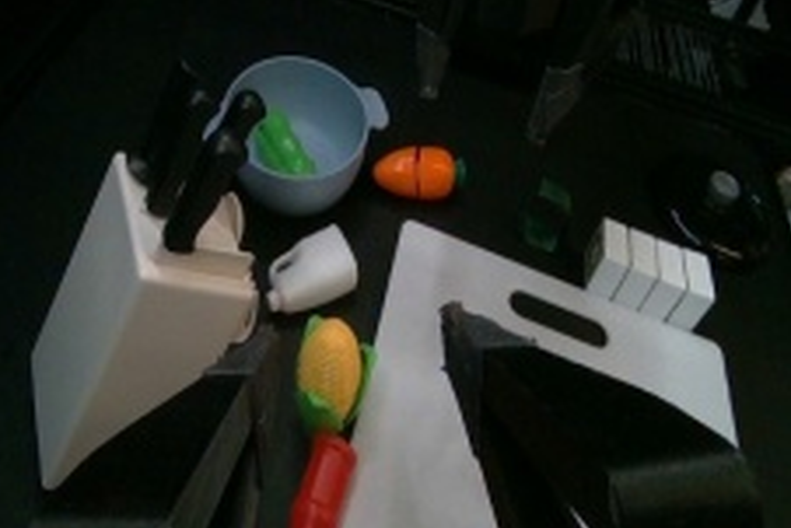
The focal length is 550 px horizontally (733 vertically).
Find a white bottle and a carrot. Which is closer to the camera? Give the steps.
White bottle: at (309, 270), depth ≈ 40.4 cm
Carrot: at (418, 166), depth ≈ 47.7 cm
Comparison: 40.4 < 47.7
Closer to the camera: white bottle
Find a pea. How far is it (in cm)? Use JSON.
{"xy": [288, 152], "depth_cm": 45.7}
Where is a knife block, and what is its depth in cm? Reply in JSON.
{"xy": [141, 298], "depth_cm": 25.6}
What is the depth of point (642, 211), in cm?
53.1
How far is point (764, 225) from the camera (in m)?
0.525
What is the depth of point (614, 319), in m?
0.454
